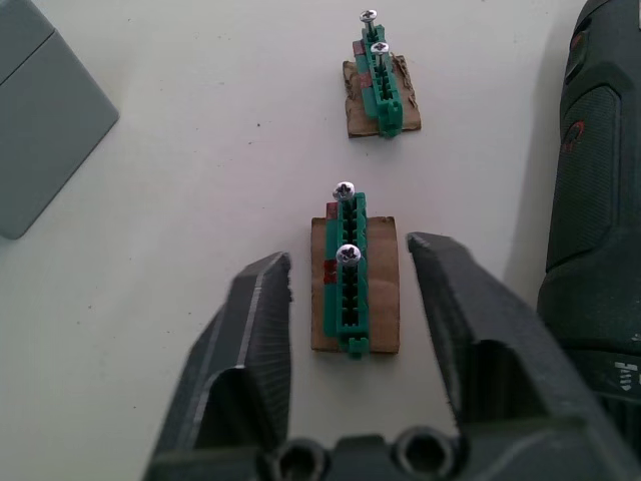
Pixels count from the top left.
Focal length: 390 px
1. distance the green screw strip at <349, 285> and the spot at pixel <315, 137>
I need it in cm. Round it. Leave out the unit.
7
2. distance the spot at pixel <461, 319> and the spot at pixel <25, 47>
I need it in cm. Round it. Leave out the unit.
16
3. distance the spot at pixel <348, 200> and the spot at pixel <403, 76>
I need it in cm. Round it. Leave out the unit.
7
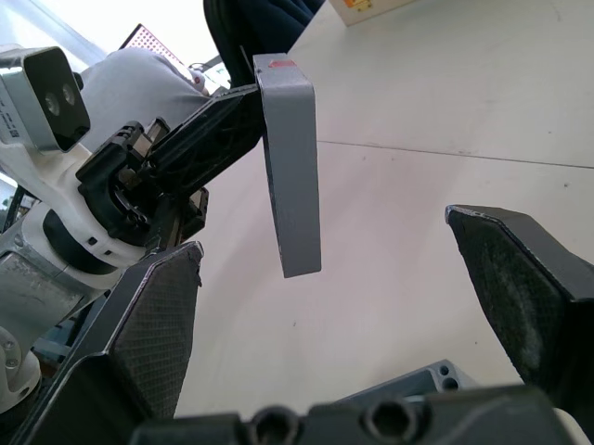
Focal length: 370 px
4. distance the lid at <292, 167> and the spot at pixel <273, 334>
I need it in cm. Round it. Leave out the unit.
22
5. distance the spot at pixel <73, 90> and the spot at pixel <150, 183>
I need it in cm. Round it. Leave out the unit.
5
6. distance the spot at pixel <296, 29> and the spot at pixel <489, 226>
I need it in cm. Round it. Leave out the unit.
86
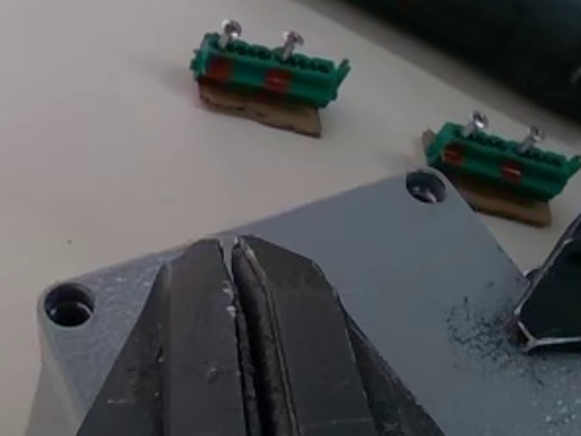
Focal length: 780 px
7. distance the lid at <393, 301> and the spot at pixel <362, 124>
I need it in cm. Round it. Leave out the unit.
14
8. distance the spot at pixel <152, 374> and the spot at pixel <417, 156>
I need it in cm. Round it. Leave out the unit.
21
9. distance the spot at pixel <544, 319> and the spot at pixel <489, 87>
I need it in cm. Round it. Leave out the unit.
19
